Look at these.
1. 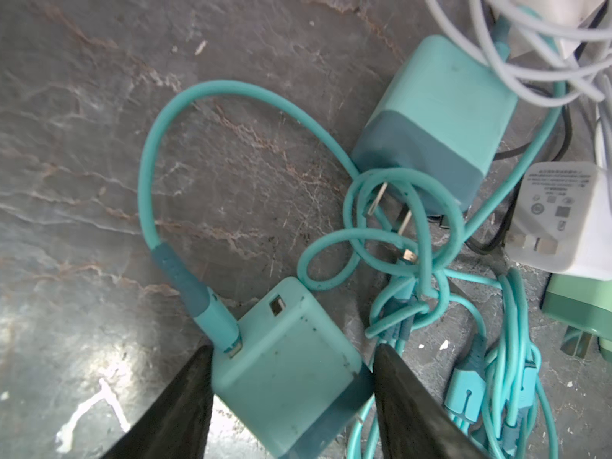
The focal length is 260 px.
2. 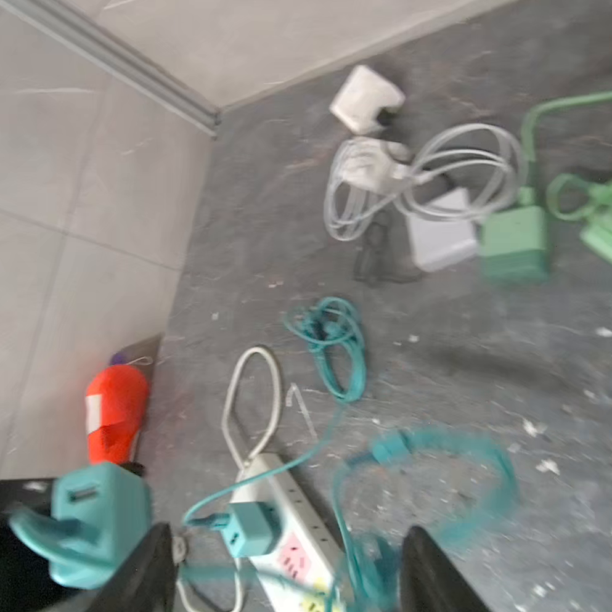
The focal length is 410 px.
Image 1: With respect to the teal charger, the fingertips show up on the left side of the frame.
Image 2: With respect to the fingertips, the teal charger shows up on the left side of the frame.
